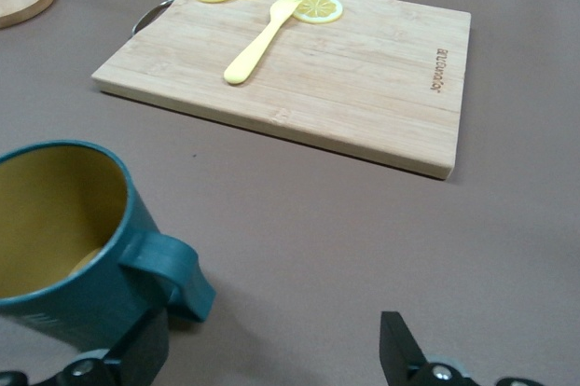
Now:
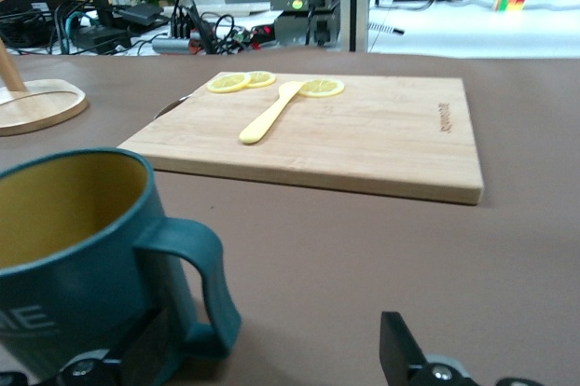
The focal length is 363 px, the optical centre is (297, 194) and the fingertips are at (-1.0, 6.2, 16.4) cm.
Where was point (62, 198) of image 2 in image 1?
[48, 190]
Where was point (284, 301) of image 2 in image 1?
[256, 266]
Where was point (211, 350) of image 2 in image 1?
[189, 314]
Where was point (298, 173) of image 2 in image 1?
[281, 128]
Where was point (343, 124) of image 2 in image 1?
[333, 67]
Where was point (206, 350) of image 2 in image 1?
[186, 314]
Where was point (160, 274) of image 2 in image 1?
[145, 277]
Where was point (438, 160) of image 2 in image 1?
[419, 129]
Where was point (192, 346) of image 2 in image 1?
[174, 309]
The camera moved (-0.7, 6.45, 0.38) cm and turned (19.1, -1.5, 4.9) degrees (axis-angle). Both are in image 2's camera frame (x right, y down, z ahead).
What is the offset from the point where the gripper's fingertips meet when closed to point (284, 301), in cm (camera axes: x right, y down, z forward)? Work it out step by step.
Same point in image 1: (256, 266)
Lens distortion: small
Corrected for the turn = (256, 266) rotated by (-19.1, 1.5, -4.9) degrees = (274, 409)
Parallax in y = 409 - 301 = 108 px
Pixels from centre = 409 - 194 = 215 px
Depth = (focal length * move down - pixels from centre * move ahead) / parallax = (363 * 6.45 - 215 * 0.38) / 108 = (2341.35 - 81.7) / 108 = 2259.65 / 108 = 20.9 cm
Right of the camera = (x - centre x) * depth / focal length = (284 - 297) * 20.9 / 363 = -0.7 cm
Down from the camera = (y - centre y) * depth / focal length = (301 - 194) * 20.9 / 363 = 6.2 cm
Offset = (right, down, depth) - fingertips = (-0.7, 6.2, 20.9) - (-1.0, 6.2, 16.4) = (0.3, 0.0, 4.5) cm
Would closing now pinch that exact spot? no
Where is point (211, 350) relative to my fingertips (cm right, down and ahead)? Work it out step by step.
Same point in image 1: (189, 314)
Lens distortion: small
Corrected for the turn = (189, 314) rotated by (-19.1, 1.5, -4.9) degrees = (197, 481)
Parallax in y = 481 - 350 = 131 px
Pixels from centre = 481 - 194 = 287 px
Depth = (focal length * move down - pixels from centre * move ahead) / parallax = (363 * 6.45 - 287 * 0.38) / 131 = (2341.35 - 109.06) / 131 = 2232.29 / 131 = 17.0 cm
Right of the camera = (x - centre x) * depth / focal length = (211 - 297) * 17.0 / 363 = -4.0 cm
Down from the camera = (y - centre y) * depth / focal length = (350 - 194) * 17.0 / 363 = 7.3 cm
Offset = (right, down, depth) - fingertips = (-4.0, 7.3, 17.0) - (-1.0, 6.2, 16.4) = (-3.0, 1.1, 0.6) cm
Would closing now pinch that exact spot? maybe
